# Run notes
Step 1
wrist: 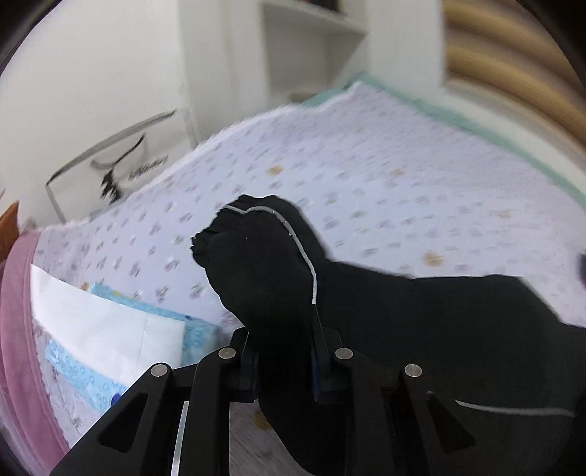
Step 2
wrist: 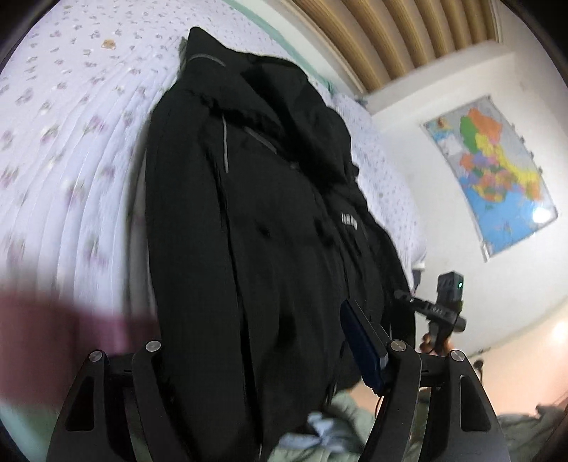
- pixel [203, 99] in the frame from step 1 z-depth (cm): 42.9
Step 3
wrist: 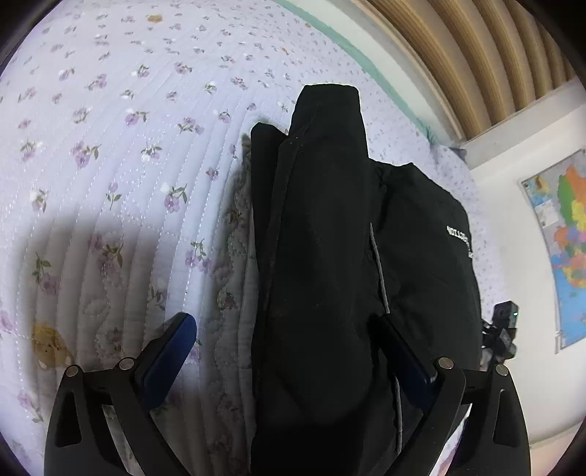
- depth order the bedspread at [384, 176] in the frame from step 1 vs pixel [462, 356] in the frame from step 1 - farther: bedspread at [384, 176] in the frame from step 1
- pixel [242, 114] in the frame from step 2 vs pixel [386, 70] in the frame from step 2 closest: pixel [242, 114] in the frame from step 2
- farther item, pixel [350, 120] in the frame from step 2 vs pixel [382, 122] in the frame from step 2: pixel [382, 122] in the frame from step 2
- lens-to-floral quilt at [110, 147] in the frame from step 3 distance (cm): 8.2
